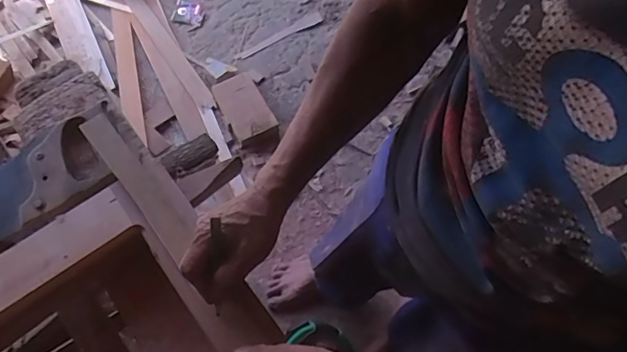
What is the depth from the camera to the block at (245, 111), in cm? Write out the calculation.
Opposite edges: (226, 78), (267, 147)
Physical size parallel to the image plane ≈ 23.2 cm
Size in the image = sqrt((267 - 226)^2 + (147 - 78)^2) = 80 px
Focal length ≈ 510 px
Distance from the camera = focal length * physical size / size in the image = 510 * 23.2 / 80 = 147.9 cm
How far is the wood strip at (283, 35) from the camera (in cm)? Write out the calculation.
Opposite edges: (236, 56), (321, 15)
Physical size parallel to the image plane ≈ 30.6 cm
Size in the image = sqrt((321 - 236)^2 + (56 - 15)^2) = 94 px
Distance from the camera = focal length * physical size / size in the image = 510 * 30.6 / 94 = 166.0 cm
